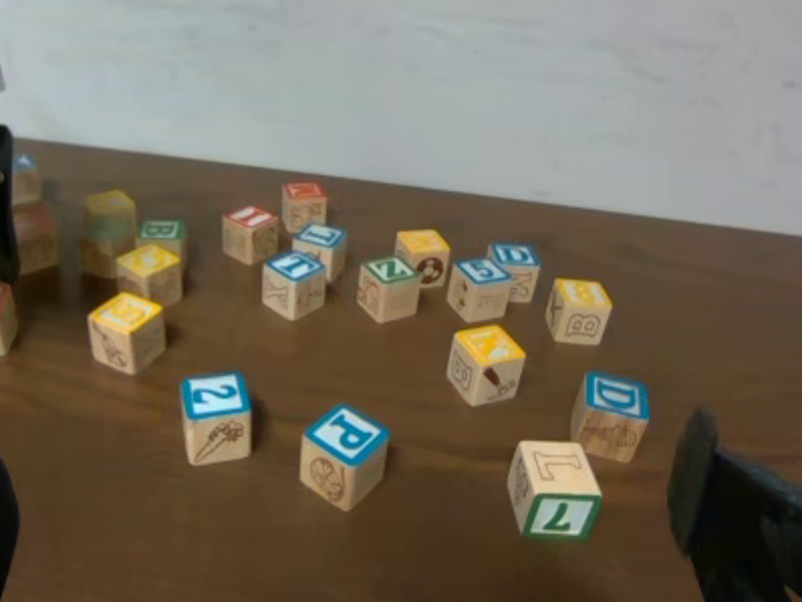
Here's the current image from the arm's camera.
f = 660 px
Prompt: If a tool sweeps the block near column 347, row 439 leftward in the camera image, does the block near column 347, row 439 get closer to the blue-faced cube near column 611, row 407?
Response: No

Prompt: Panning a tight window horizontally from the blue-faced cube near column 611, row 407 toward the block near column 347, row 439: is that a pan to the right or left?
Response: Left

